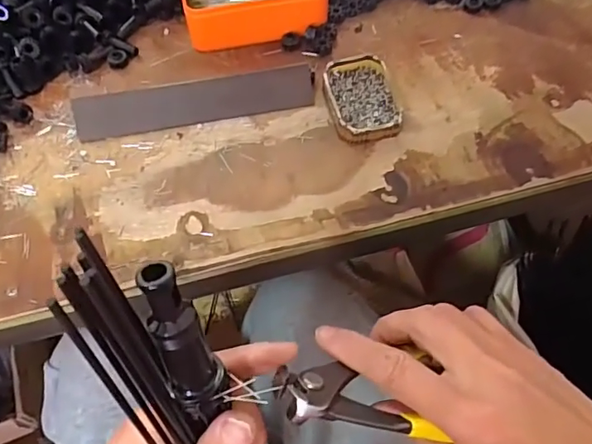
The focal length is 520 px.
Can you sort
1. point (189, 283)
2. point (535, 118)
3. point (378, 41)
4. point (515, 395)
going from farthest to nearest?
point (378, 41) → point (535, 118) → point (189, 283) → point (515, 395)

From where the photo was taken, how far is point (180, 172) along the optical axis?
0.461 m

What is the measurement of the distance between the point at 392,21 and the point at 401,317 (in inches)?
14.85

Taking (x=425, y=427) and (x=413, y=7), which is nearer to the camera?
(x=425, y=427)

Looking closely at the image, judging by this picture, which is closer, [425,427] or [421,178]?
[425,427]

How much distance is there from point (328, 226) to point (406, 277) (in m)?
0.665

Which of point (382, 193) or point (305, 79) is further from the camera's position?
point (305, 79)

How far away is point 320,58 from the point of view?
524 mm

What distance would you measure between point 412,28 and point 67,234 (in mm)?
388

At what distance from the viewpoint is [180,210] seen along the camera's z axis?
44.1 centimetres

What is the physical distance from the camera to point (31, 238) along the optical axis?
0.429m

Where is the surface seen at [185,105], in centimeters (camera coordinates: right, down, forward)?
(-10.2, -10.7, 48.2)

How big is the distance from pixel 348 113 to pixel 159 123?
0.573ft

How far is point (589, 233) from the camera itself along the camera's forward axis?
72.2 centimetres

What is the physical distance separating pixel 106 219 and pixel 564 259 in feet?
2.136

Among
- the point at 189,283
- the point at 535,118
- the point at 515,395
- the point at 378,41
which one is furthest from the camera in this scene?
the point at 378,41

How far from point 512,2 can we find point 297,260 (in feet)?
1.204

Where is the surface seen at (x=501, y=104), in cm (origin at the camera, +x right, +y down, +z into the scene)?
(19.1, -10.9, 48.6)

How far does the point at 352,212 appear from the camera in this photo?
0.432 meters

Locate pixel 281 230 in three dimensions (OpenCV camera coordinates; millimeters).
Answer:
(-12, 7, 428)

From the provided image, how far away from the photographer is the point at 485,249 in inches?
46.58

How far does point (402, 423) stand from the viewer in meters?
0.240

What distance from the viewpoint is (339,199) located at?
439 millimetres
